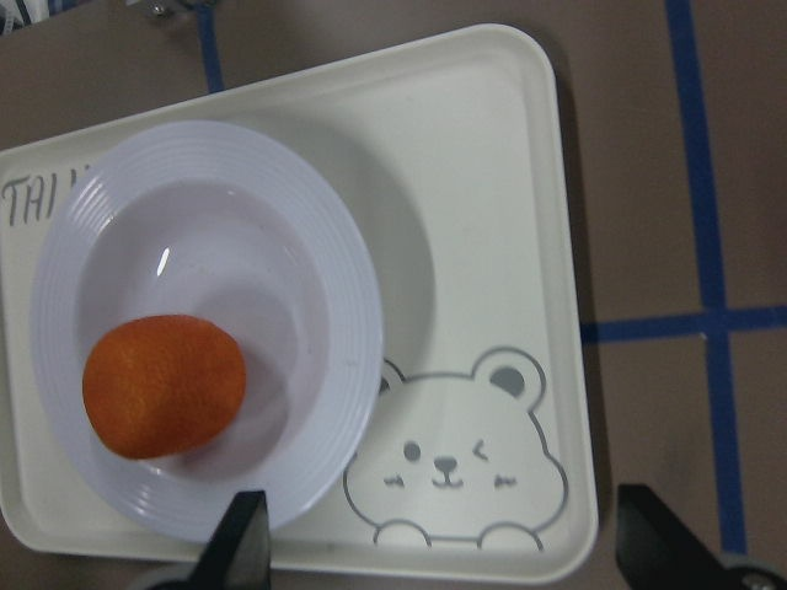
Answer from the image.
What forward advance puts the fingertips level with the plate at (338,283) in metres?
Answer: 0.127m.
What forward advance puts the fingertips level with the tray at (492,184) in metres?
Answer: 0.130m.
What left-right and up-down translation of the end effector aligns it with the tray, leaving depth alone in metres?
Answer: 0.035m to the right / 0.098m up.
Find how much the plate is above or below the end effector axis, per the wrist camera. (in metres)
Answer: 0.050m up.
